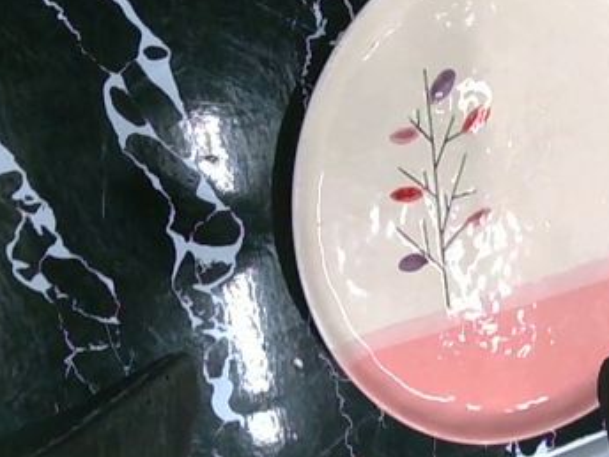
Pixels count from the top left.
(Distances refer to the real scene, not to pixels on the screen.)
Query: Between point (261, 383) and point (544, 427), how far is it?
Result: approximately 5.1 inches
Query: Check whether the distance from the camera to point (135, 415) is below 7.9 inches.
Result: yes
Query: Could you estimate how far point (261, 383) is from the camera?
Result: approximately 10.4 inches
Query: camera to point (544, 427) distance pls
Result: approximately 11.6 inches
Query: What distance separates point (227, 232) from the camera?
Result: approximately 10.0 inches
